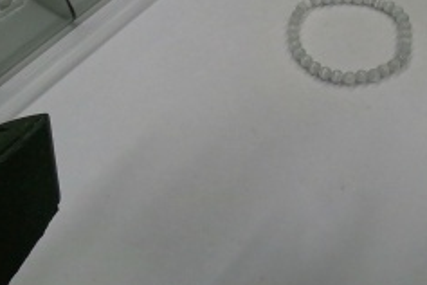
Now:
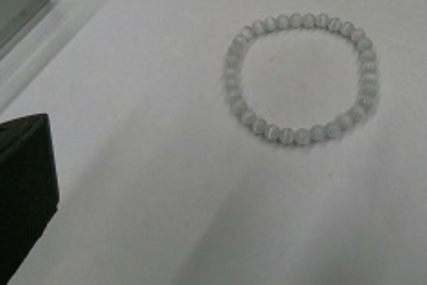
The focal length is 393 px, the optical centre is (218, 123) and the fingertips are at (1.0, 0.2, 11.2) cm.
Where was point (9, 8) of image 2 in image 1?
out of view
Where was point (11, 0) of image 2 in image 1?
out of view
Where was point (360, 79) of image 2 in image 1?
[397, 42]
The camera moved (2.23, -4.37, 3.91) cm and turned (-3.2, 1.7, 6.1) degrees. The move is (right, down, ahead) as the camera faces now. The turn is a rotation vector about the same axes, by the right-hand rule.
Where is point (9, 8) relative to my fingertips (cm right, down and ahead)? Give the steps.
In image 1: out of view, so can't triangulate
Depth by eye ≈ 18.1 cm
Right of the camera = (x - centre x) × depth / focal length = (9 - 218) × 18.1 / 393 = -9.6 cm
Down from the camera = (y - centre y) × depth / focal length = (8 - 123) × 18.1 / 393 = -5.3 cm
Offset = (right, down, depth) - fingertips = (-9.6, -5.3, 18.1) - (1.0, 0.2, 11.2) = (-10.6, -5.5, 6.9) cm
Is that point where the fingertips would close? no
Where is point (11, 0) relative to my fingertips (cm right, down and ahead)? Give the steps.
In image 1: out of view, so can't triangulate
Depth by eye ≈ 18.0 cm
Right of the camera = (x - centre x) × depth / focal length = (11 - 218) × 18.0 / 393 = -9.5 cm
Down from the camera = (y - centre y) × depth / focal length = (0 - 123) × 18.0 / 393 = -5.6 cm
Offset = (right, down, depth) - fingertips = (-9.5, -5.6, 18.0) - (1.0, 0.2, 11.2) = (-10.5, -5.8, 6.8) cm
Is that point where the fingertips would close? no
